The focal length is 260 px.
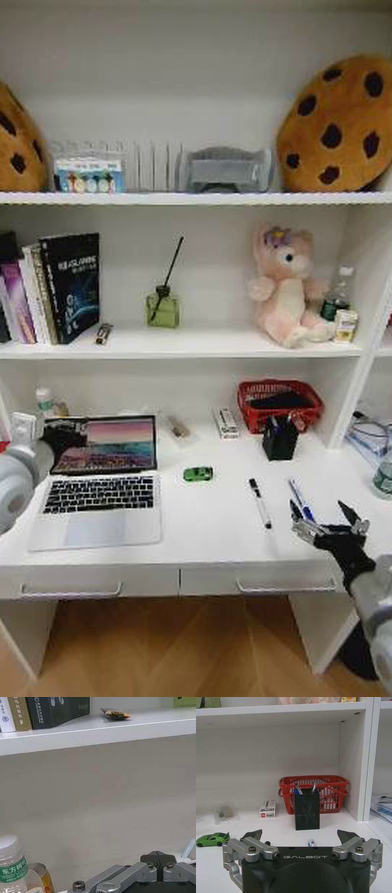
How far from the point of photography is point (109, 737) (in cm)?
30.3

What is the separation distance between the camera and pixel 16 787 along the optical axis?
56.8 centimetres

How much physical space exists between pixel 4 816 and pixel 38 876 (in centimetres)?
21.2

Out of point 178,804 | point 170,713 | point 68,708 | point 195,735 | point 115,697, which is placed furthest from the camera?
point 178,804

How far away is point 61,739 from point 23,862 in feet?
0.651

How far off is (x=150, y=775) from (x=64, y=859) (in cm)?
28.1

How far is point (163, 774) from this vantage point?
0.576 meters

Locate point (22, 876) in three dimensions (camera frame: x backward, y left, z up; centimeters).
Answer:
(-39.6, 10.6, -11.6)

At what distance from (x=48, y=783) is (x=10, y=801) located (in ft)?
0.284

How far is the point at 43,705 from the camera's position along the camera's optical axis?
33.3 cm

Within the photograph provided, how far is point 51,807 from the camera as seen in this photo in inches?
23.14

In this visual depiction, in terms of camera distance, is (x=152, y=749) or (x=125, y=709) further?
(x=152, y=749)

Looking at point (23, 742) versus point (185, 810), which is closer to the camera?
point (23, 742)

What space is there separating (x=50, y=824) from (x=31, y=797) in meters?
0.074

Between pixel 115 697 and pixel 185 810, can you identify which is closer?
pixel 115 697

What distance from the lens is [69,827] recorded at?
1.993 ft

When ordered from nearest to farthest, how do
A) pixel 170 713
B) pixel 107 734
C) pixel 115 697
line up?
pixel 107 734, pixel 170 713, pixel 115 697

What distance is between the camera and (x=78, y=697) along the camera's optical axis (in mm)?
449

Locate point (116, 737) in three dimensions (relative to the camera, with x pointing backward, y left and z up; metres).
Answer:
(-0.303, -0.022, 0.066)

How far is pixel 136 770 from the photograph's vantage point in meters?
0.570

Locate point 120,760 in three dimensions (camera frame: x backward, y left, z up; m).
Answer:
(-0.560, -0.047, 0.073)

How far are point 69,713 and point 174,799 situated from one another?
32.2cm

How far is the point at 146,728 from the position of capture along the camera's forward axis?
30.0cm
